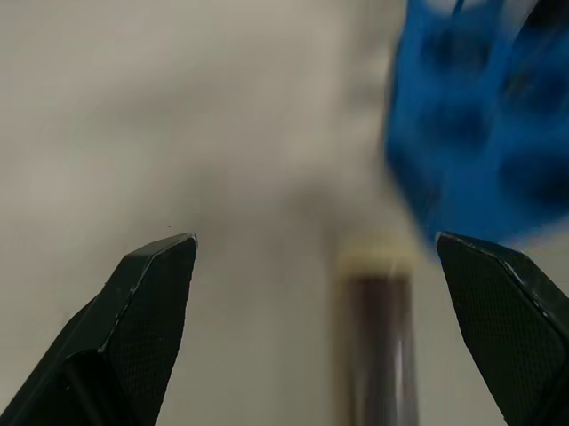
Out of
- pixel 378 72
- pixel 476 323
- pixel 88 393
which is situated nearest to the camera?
pixel 88 393

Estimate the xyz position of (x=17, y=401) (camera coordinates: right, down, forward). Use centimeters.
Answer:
(-3.9, 2.8, 5.1)

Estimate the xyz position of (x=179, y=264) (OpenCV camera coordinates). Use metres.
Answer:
(-0.027, 0.013, 0.088)

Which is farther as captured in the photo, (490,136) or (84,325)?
(490,136)

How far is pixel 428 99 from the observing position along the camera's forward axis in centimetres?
16.4

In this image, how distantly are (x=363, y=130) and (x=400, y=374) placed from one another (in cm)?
12.0

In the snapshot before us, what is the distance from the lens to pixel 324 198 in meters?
0.178

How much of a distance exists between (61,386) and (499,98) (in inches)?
7.19

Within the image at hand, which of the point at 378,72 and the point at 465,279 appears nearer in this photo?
the point at 465,279

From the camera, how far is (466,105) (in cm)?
15.8

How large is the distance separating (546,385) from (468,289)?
0.027m

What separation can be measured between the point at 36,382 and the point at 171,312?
0.100 ft

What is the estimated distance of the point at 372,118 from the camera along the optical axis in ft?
0.622

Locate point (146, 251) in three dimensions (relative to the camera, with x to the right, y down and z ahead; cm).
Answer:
(-3.1, 0.9, 7.8)

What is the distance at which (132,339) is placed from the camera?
2.48 inches

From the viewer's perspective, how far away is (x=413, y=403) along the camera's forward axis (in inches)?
5.25

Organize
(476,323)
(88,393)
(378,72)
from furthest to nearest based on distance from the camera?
(378,72)
(476,323)
(88,393)

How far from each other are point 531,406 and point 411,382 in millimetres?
80

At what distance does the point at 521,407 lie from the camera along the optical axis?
6.5 cm

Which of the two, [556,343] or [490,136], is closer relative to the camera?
[556,343]

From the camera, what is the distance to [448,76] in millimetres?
162

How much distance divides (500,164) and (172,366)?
0.145 metres

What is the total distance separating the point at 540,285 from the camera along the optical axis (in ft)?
0.216
